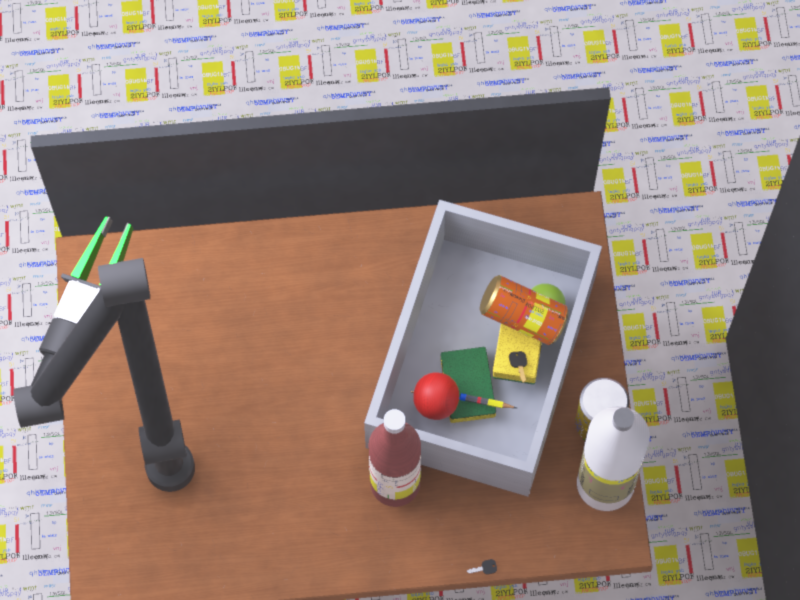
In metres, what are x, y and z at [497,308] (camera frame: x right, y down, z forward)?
(0.146, 0.013, 3.479)

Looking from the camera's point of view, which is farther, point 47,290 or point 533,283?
point 47,290

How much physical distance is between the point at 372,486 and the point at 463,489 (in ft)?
0.468

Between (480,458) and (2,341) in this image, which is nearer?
(480,458)

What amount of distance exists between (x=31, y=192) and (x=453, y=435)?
135.3cm

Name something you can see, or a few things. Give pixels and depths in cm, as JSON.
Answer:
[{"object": "pencil", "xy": [485, 401], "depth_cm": 353.7}, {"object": "bottle", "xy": [395, 460], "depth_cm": 333.3}]

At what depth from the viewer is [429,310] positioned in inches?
143.12

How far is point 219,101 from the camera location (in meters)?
4.633

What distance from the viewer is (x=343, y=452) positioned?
3552 mm

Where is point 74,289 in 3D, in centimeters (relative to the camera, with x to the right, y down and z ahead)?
(-46.6, -1.5, 332.1)

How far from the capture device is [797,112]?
15.166ft

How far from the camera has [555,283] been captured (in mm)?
3652

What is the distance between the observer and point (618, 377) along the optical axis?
3597 millimetres

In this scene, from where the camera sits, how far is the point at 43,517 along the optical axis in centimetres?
431.6

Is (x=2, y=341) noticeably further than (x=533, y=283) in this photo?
Yes

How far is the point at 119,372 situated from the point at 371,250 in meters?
0.441

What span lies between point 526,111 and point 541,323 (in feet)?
1.125

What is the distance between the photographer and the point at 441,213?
3.569m
